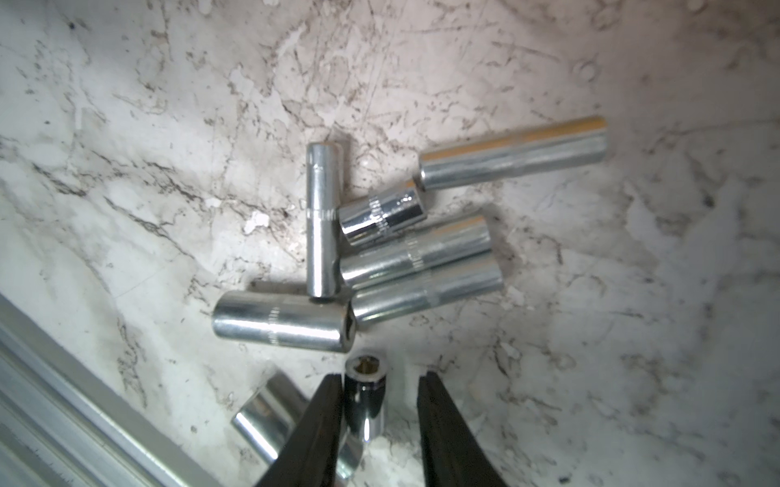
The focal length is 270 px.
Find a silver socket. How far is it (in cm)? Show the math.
Pixel: (459, 239)
Endpoints: (409, 233), (420, 270)
Size in the image = sqrt((420 - 409)^2 + (270 - 233)^2) = 39 px
Physical size ≈ 1.2 cm
Depth = focal length * physical size / size in the image = 270 * 1.2 / 39 = 8.3 cm
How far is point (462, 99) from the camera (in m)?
0.086
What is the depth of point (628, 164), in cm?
7.9
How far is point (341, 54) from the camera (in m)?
0.091
